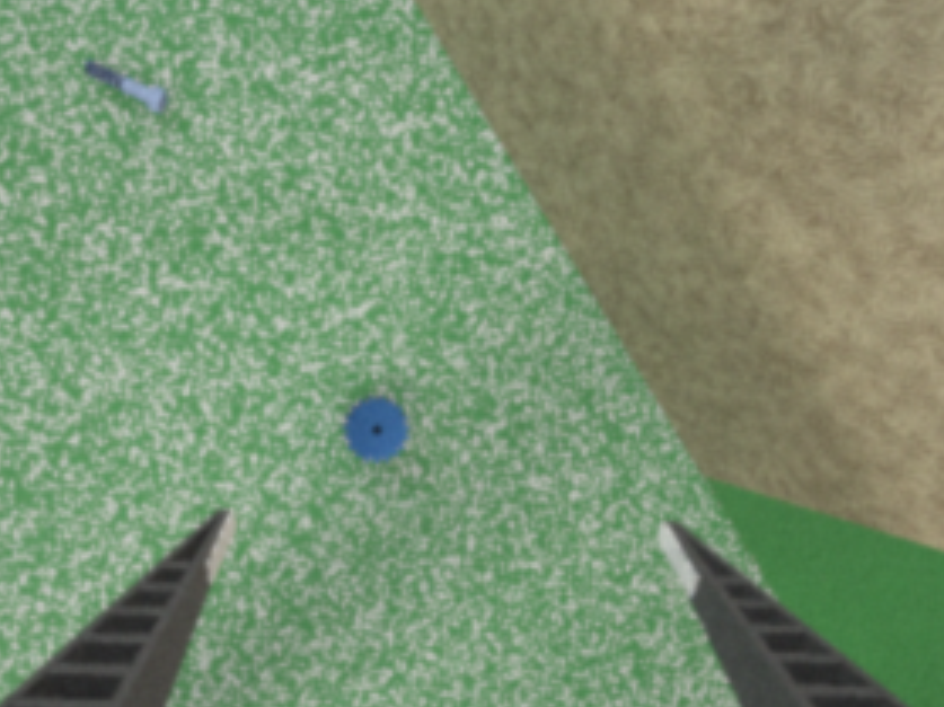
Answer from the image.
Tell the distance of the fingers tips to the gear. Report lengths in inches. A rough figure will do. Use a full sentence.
The straight-line distance between the gripper tips and the gear is 8 in.
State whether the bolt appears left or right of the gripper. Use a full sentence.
To reach the bolt, the hand has to go left.
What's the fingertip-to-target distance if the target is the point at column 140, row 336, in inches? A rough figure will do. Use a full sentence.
The straight-line distance between the gripper tips and the point at column 140, row 336 is 10 in.
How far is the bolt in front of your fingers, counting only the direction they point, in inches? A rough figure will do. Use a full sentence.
Along where the gripper points, the separation between its tips and the bolt is 9 in.
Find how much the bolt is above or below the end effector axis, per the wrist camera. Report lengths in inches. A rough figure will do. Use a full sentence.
Relative to where the jaws point in the wrist view, the bolt is 4 in up.
